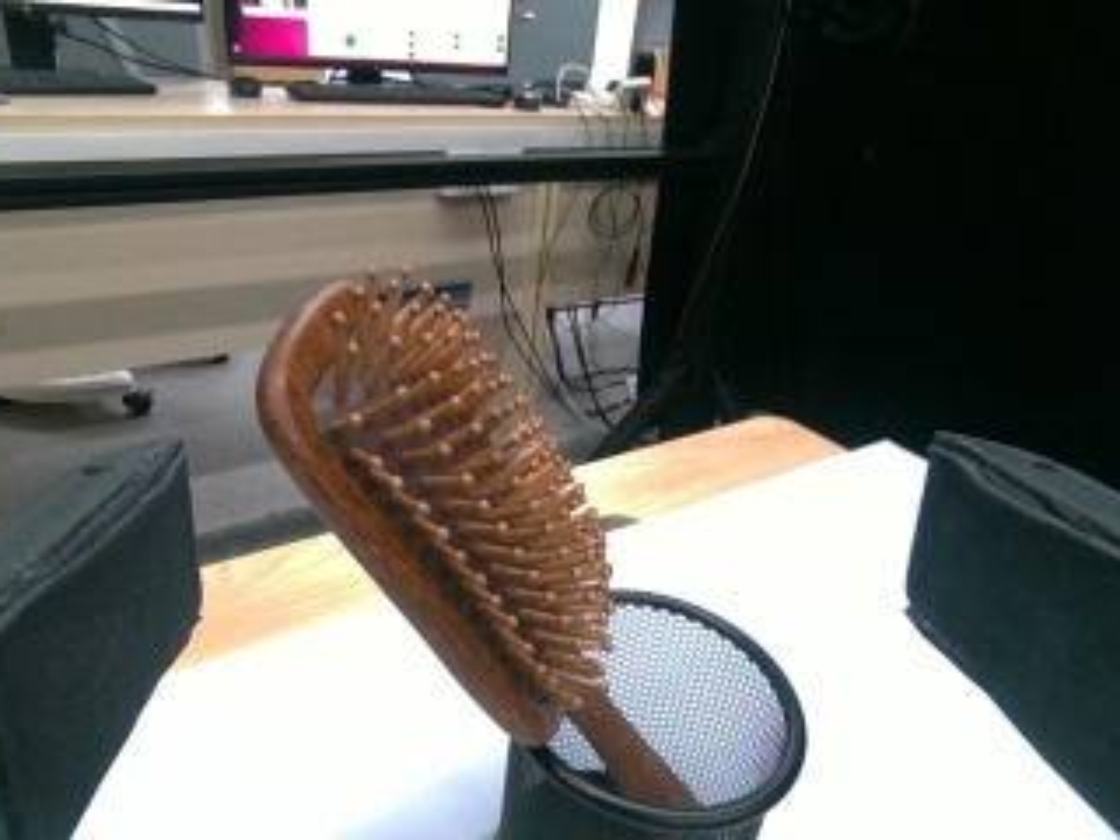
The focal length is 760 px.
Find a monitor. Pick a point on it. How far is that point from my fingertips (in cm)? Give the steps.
Where the fingertips would meet: pixel (539, 469), depth ≈ 11.4 cm
Monitor: pixel (355, 40), depth ≈ 156.4 cm
Forward = object depth - fingertip depth = 156.4 - 11.4 = 145.0 cm
Right of the fingertips ≈ -25.6 cm
Down from the fingertips ≈ -79.3 cm
Total distance = sqrt(forward^2 + right^2 + down^2) = sqrt(145.0^2 + (-25.6)^2 + (-79.3)^2) = 167.2 cm
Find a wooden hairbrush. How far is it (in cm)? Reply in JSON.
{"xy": [428, 470], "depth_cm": 17.3}
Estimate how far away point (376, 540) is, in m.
0.164
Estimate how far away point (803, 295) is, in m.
1.477
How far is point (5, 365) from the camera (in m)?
1.221
